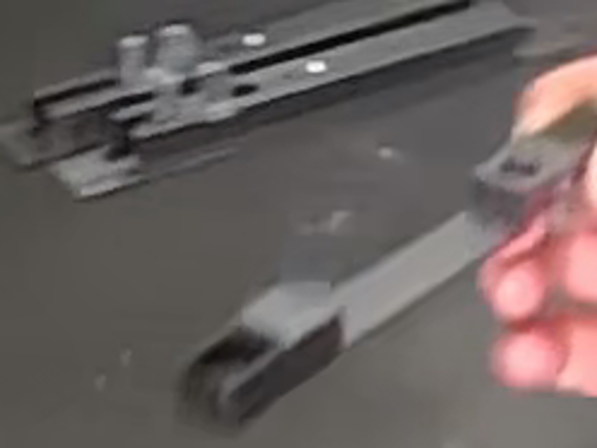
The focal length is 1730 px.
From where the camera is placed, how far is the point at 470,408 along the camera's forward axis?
19.45 inches

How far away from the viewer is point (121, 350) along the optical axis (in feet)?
1.689

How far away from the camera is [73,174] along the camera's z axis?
1.855ft

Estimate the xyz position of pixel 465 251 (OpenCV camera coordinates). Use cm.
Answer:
(3.4, 0.6, 36.6)

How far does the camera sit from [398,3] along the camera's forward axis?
2.151ft

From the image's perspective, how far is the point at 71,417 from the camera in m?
0.484

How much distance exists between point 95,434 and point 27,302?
6.0 cm

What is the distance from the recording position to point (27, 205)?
21.92 inches

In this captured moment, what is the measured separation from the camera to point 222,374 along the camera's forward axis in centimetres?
31.5

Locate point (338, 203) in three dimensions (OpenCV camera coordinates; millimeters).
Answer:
(13, -7, 583)

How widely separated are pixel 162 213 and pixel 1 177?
2.18 inches

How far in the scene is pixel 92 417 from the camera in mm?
489

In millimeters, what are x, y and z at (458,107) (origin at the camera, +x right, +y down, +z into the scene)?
(56, -41, 620)

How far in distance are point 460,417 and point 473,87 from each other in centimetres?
16.8

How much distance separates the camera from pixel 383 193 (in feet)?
1.942
